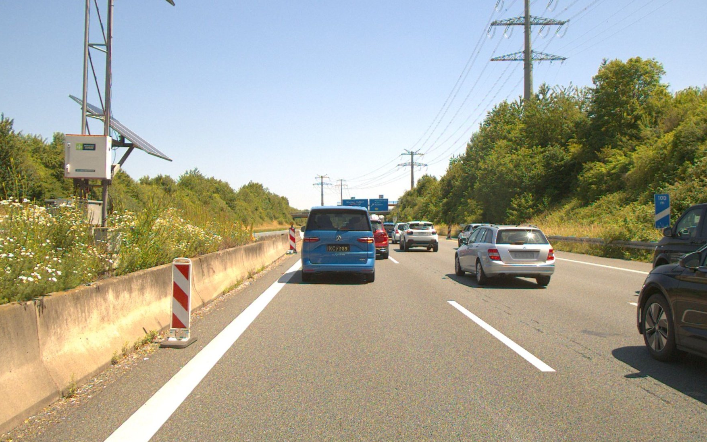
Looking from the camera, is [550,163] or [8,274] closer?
[8,274]

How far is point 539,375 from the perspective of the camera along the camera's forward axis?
252 inches

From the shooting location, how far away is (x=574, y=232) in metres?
37.1

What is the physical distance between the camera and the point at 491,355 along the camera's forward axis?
24.4ft

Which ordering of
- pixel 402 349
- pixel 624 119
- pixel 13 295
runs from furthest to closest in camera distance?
pixel 624 119 > pixel 402 349 > pixel 13 295

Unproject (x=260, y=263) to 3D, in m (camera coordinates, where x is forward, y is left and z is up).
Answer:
(20.18, 2.89, -1.26)

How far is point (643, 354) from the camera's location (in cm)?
760

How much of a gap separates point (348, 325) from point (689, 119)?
1336 inches

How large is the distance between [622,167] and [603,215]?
20.9ft

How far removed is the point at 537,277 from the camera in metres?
16.1

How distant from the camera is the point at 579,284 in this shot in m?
16.1

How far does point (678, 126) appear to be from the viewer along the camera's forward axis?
1450 inches

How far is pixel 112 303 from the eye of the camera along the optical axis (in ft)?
23.9

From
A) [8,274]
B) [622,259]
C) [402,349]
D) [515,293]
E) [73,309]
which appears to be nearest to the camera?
[8,274]

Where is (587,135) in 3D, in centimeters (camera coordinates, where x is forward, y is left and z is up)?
(5315, -1918, 667)

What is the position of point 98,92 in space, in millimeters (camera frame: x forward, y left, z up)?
(9842, 3849, 1855)

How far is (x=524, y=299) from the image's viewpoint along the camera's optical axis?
510 inches

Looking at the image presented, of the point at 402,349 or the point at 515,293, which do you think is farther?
the point at 515,293

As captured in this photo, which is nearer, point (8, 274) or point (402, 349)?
point (8, 274)

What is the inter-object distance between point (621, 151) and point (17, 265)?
160ft

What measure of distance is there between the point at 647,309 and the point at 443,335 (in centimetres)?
256

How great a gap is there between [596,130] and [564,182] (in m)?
5.95

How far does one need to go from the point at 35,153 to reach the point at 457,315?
65.3 metres
